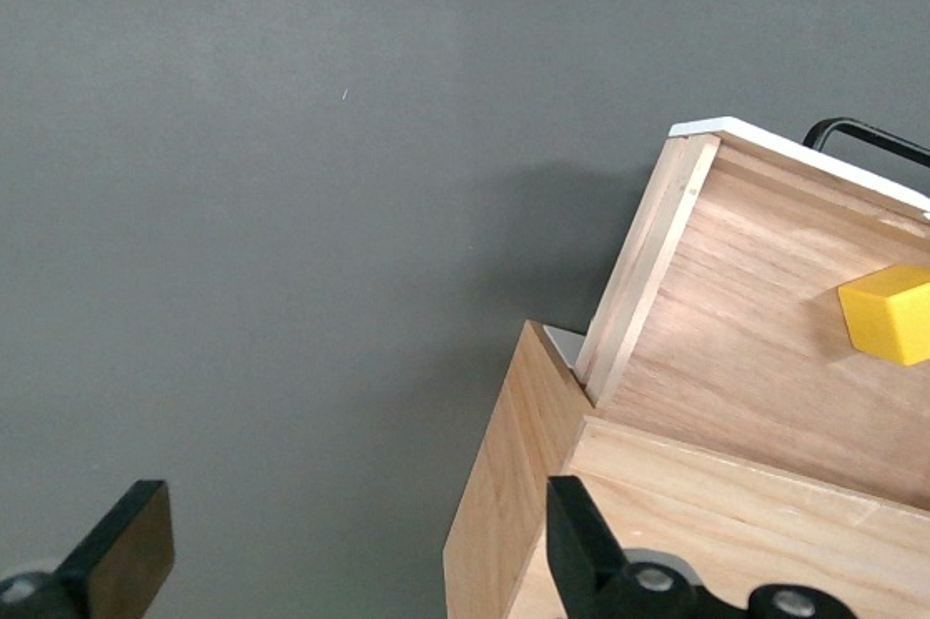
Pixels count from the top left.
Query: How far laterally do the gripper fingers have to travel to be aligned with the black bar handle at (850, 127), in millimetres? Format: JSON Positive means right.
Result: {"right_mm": 300}
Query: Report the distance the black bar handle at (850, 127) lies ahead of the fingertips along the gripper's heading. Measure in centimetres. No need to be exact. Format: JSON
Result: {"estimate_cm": 26}
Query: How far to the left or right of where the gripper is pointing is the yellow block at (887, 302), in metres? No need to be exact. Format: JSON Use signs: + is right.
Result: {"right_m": 0.33}
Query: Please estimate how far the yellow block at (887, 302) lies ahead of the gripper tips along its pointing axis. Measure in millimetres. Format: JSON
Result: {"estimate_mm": 259}
